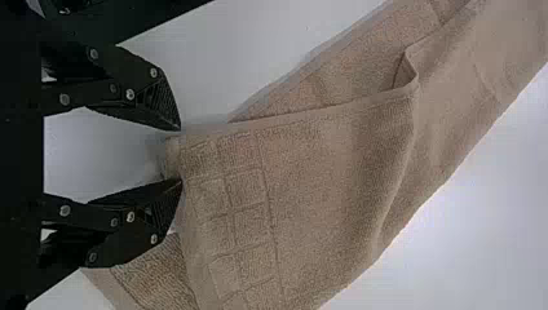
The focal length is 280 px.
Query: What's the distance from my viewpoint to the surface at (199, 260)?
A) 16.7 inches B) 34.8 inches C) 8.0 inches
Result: C
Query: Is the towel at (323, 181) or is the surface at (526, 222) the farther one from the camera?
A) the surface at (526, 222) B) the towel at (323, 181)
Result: A
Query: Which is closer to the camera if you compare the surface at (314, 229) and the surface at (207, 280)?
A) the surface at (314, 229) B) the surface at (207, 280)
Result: B
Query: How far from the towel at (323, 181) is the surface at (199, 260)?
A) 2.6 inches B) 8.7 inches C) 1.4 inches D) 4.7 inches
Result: D
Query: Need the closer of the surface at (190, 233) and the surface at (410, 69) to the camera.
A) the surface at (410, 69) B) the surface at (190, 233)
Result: B
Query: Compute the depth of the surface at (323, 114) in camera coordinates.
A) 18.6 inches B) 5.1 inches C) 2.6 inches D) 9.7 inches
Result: D
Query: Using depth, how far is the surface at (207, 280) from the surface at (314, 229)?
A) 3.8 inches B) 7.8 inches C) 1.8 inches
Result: A
